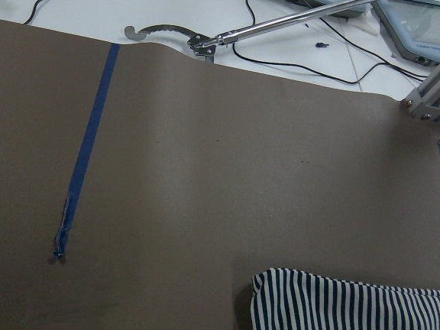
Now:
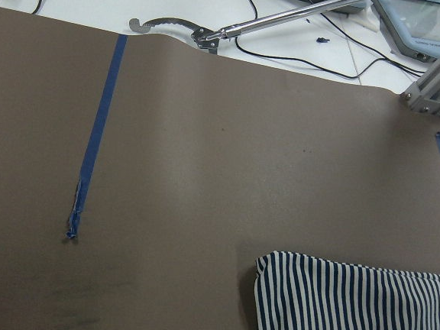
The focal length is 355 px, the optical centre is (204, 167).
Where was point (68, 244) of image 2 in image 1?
[55, 264]
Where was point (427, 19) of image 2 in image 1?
[428, 22]
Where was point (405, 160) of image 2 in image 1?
[406, 169]
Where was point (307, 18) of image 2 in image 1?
[306, 23]
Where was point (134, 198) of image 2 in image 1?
[125, 214]
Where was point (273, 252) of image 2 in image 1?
[270, 269]
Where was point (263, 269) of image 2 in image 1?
[259, 287]
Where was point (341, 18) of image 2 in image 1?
[341, 23]
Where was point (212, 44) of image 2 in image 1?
[209, 51]
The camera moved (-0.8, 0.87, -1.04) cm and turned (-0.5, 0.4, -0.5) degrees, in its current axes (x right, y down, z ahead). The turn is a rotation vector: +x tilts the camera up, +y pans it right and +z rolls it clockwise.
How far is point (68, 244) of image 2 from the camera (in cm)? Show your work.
Match in image 1: (55, 264)
Lens distortion: small
With the camera's turn undone = (55, 264) rotated by (0.5, -0.4, 0.5) degrees = (52, 260)
Shift in x = 52 - 68 = -16 px
Pixels from centre = 52 - 204 = -152 px
Depth = (focal length * move right - pixels from centre * move ahead) / shift = (355 * (-0.8) - (-152) * (-1.04)) / (-16) = (-284 - 158.08) / (-16) = -442.08 / (-16) = 27.6 cm
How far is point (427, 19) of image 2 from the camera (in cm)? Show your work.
Match in image 1: (428, 22)
Lens distortion: small
With the camera's turn undone = (428, 22) rotated by (0.5, -0.4, 0.5) degrees = (427, 21)
Shift in y = 21 - 19 = 2 px, too small to triangulate
Estimated depth ≈ 79.4 cm
